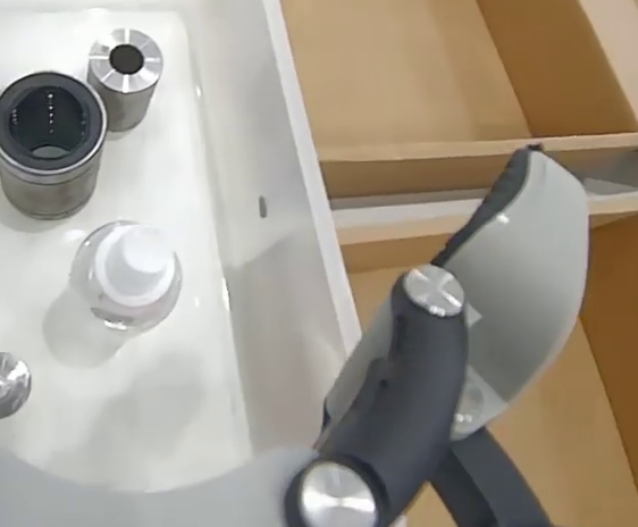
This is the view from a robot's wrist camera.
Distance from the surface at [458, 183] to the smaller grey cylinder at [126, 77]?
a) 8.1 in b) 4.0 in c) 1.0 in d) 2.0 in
a

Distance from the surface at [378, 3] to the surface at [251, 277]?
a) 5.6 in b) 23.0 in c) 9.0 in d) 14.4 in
c

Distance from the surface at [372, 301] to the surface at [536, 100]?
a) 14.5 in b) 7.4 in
b

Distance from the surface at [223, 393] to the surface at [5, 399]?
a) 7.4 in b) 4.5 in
b

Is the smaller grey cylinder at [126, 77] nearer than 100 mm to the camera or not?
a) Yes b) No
b

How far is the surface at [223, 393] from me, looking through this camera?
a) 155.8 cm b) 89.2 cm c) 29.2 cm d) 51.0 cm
c

